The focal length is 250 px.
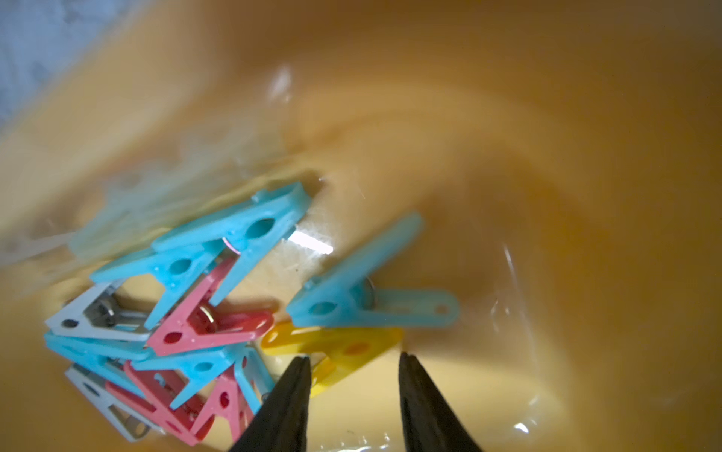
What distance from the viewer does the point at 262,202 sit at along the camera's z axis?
0.081 metres

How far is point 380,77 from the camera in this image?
0.071 meters

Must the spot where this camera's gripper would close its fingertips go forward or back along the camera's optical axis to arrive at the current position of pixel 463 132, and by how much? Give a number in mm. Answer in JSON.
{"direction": "back", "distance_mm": 23}

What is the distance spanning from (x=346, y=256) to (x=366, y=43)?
0.201 feet

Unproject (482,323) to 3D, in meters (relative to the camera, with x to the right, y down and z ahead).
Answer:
(0.047, 0.034, 0.094)

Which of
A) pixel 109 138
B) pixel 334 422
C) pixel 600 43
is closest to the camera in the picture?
pixel 600 43

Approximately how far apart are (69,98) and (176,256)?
0.062 m

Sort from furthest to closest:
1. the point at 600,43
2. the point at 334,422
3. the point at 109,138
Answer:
the point at 334,422
the point at 109,138
the point at 600,43

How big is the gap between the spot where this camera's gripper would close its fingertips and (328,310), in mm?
27

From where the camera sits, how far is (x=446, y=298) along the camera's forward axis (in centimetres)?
8.7

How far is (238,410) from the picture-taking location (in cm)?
11.7

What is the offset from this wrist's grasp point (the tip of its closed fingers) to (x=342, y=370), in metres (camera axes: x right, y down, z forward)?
(-0.005, -0.002, -0.004)

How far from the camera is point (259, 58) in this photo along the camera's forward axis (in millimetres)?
74

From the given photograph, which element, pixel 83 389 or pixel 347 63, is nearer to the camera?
pixel 347 63

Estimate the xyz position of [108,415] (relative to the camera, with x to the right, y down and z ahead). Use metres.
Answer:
(-0.134, 0.096, 0.137)

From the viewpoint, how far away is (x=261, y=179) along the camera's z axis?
8.8cm

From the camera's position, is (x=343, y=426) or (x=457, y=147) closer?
(x=457, y=147)

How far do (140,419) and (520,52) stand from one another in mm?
217

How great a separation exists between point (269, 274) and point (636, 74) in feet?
0.403

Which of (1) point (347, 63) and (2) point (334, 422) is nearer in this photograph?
(1) point (347, 63)

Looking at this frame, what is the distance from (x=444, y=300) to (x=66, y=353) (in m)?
0.173

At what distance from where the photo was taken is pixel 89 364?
0.394ft

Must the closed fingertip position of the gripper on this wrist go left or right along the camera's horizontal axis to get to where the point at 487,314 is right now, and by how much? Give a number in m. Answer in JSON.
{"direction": "right", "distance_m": 0.047}

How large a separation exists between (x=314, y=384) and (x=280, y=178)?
0.241 feet

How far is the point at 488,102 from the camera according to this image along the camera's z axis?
69 mm

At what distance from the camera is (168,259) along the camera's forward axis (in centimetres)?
9.3

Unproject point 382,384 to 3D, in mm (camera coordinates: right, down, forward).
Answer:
(12, 66, 113)
